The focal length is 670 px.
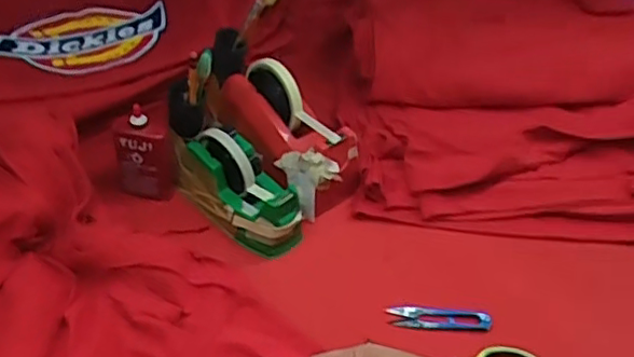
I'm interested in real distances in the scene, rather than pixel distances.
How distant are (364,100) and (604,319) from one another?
0.396 meters

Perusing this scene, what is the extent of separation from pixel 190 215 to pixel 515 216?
0.378m

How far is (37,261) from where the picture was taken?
2.055ft

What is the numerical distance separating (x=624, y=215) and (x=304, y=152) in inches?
15.66

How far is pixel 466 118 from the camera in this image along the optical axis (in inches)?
35.02

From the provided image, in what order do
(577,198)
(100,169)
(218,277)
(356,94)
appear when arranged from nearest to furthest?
1. (218,277)
2. (100,169)
3. (577,198)
4. (356,94)

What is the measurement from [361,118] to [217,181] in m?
0.235

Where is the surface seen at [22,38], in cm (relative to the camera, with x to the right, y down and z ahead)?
(-36.1, -17.1, 82.5)

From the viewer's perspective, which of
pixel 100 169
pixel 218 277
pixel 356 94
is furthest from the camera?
pixel 356 94

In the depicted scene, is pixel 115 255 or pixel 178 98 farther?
pixel 178 98

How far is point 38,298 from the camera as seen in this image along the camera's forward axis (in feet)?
2.022

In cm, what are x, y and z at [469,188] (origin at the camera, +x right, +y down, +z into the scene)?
(17.9, 1.1, 78.1)

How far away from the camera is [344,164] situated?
2.454ft

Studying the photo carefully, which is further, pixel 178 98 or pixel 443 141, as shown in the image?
pixel 443 141

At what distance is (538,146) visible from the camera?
2.735 ft

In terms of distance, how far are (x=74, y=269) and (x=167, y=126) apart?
0.180 meters

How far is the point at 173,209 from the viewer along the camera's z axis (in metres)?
0.747

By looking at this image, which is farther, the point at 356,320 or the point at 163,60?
the point at 163,60

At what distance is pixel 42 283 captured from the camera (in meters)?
0.622

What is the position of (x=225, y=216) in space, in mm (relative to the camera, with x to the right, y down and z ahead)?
(-98, 41, 721)

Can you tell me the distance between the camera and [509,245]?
76.4 cm

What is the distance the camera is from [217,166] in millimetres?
713

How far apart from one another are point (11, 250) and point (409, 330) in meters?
0.390
